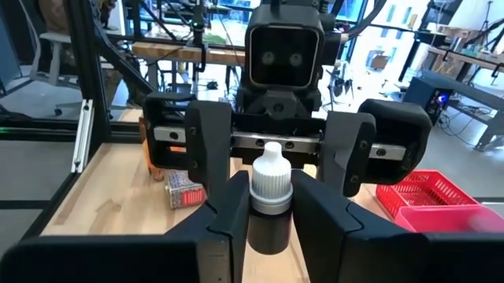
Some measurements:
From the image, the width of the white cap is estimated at 1.4cm.
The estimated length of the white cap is 2.8cm.
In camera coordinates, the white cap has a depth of 9.3cm.
